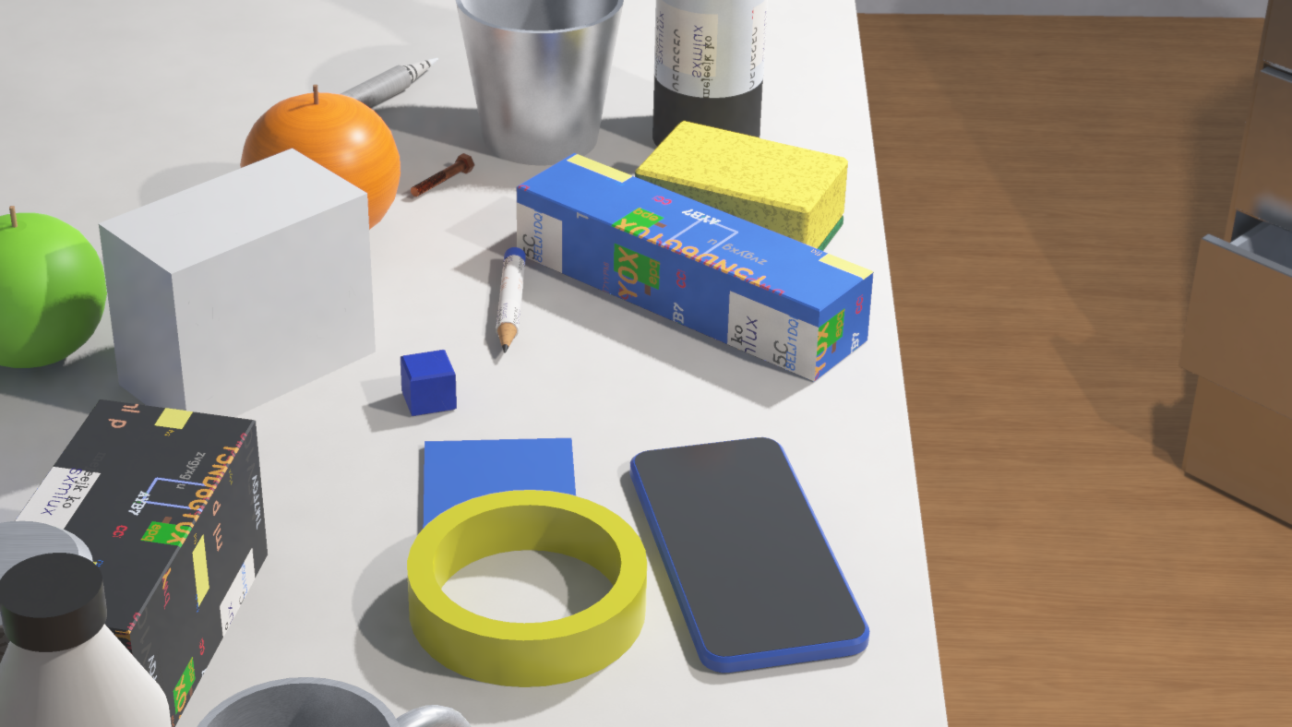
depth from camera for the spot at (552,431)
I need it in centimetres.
around 105 centimeters

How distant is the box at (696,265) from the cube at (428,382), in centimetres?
around 14 centimeters

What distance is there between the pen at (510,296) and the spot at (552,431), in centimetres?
around 10 centimeters

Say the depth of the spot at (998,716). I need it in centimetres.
around 203 centimeters

